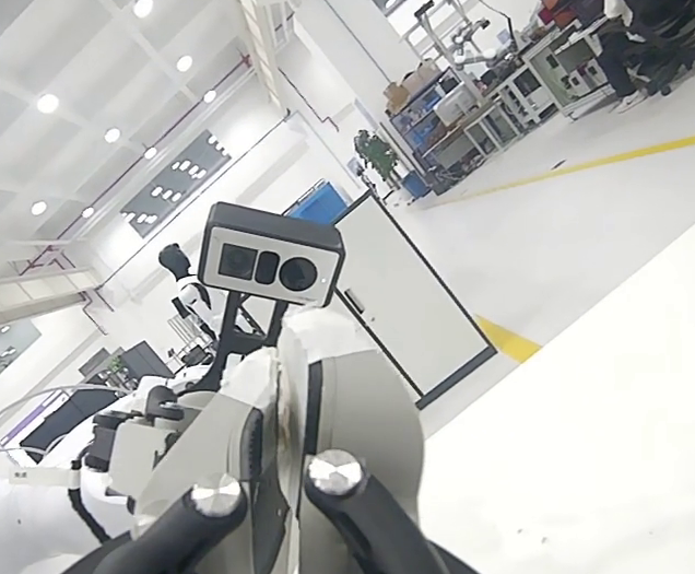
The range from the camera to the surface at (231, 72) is 6.3 m.
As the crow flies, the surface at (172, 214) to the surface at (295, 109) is 1.9 m.
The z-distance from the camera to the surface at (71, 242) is 5.9 m.
